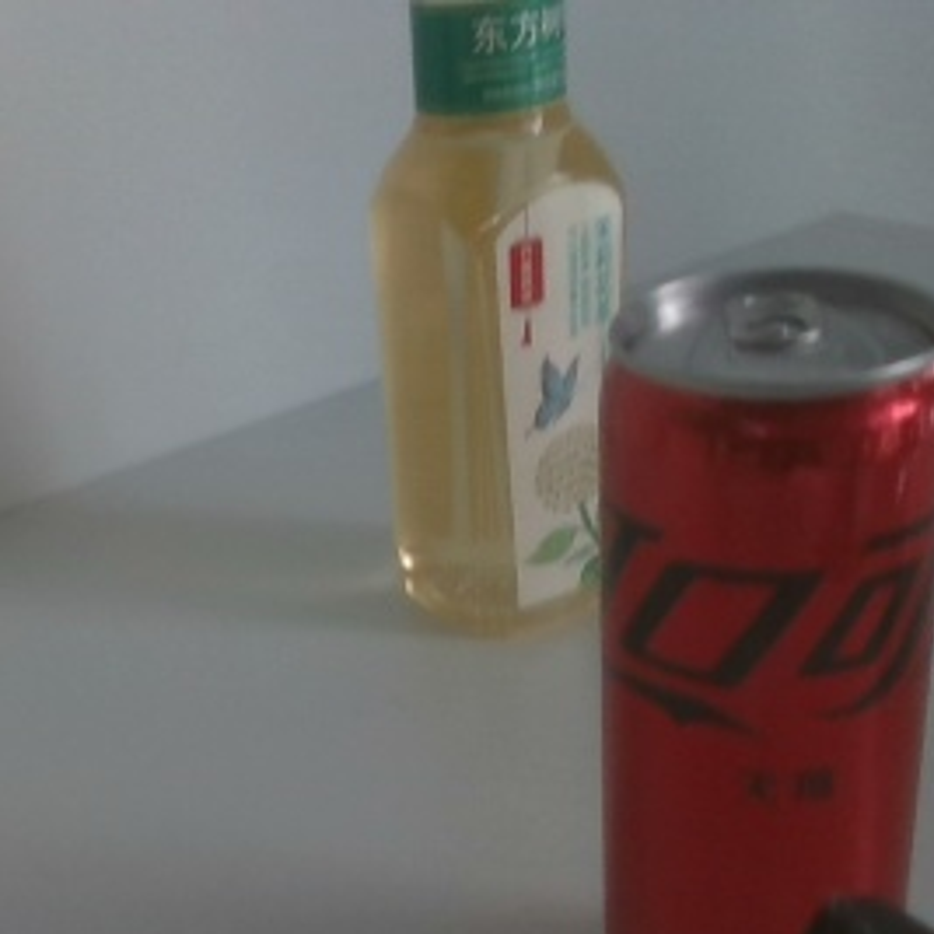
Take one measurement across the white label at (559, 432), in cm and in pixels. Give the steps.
Actual size ≈ 12.3 cm
Edges: (559, 190), (559, 592)
Apparent size = 592 − 190 = 402 px
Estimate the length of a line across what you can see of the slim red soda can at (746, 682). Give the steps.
Actual size ≈ 5.3 cm
Edges: (606, 682), (925, 682)
Apparent size = 925 − 606 = 319 px
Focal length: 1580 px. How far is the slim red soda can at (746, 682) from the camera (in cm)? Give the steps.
Distance = focal length × actual size ÷ apparent size = 1580 × 5.3 ÷ 319 = 26.3 cm
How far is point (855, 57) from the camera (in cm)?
78.9
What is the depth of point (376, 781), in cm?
42.9
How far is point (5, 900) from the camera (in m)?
0.40
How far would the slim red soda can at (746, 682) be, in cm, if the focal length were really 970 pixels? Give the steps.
Distance = focal length × actual size ÷ apparent size = 970 × 5.3 ÷ 319 = 16.1 cm
